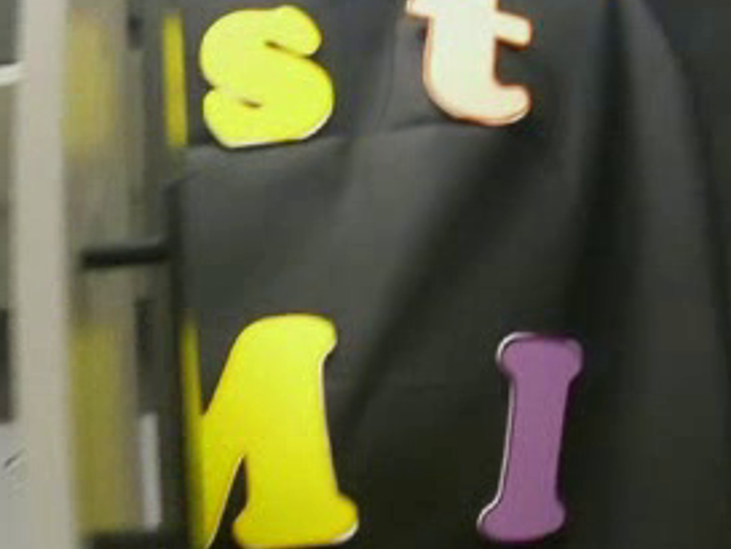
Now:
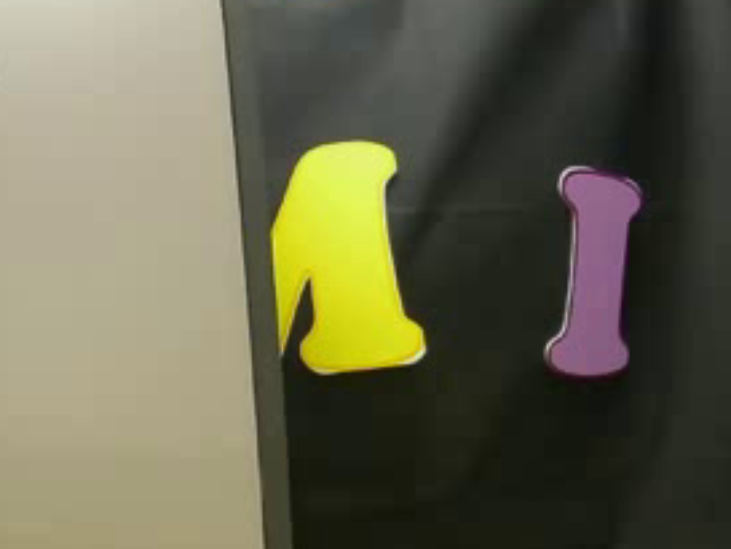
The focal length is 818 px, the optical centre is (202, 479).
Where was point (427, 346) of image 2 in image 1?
[359, 522]
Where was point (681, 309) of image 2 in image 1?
[620, 465]
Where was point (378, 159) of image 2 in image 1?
[317, 334]
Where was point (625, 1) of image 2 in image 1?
[577, 149]
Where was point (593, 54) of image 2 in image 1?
[542, 209]
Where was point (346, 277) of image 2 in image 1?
[281, 456]
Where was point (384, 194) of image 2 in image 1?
[322, 369]
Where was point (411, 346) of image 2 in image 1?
[343, 523]
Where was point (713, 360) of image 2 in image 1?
[651, 513]
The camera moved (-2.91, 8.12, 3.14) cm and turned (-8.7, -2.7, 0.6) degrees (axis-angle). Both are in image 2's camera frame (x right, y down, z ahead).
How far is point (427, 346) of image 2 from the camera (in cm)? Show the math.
Same point in image 1: (359, 522)
Lens distortion: too large to triangulate
Depth ≈ 87.9 cm
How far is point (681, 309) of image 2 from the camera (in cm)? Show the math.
Same point in image 1: (620, 465)
Lens distortion: too large to triangulate
Depth ≈ 85.7 cm
